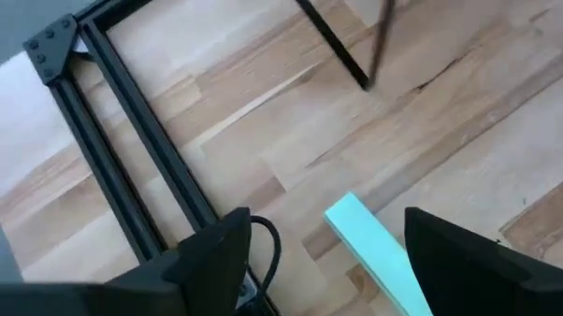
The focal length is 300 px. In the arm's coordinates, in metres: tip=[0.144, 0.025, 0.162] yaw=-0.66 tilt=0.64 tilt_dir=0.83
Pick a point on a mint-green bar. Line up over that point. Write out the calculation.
Mint-green bar: pixel (380, 257)
Spot straight below the gripper: (303, 246)
Offset right in the image ~ 0.050 m
Offset up in the image ~ -0.011 m
Image right, in the arm's axes = (cos(yaw), sin(yaw)) = (cos(-0.66), sin(-0.66)) = (0.790, -0.613)
Image up, in the arm's axes = (-sin(yaw), cos(yaw)) = (0.613, 0.790)
Move = offset right * image right + offset up * image up = 0.050 * (0.790, -0.613) + (-0.011) * (0.613, 0.790) = (0.033, -0.039) m
Goal = tip + move = (0.144, 0.025) + (0.033, -0.039) = (0.177, -0.014) m
Length of the move = sqrt(0.033**2 + (-0.039)**2) = 0.051 m
Lined up already (within 0.02 m)? 0.051 >= 0.02, so no
